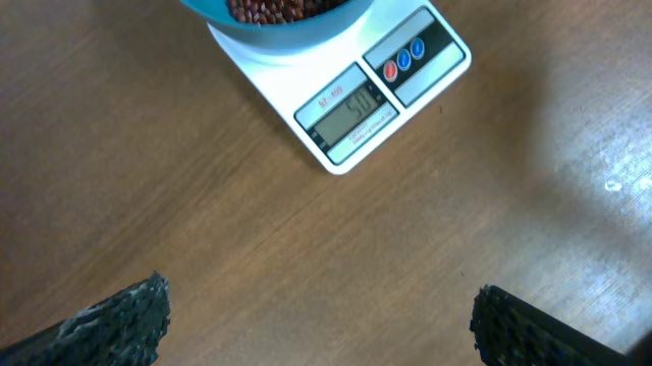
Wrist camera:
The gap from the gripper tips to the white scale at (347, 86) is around 20.4 cm.
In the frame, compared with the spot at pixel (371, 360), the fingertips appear higher.
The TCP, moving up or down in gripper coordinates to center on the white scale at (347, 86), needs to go 2.5 cm up.
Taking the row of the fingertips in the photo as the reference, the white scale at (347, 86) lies above it.
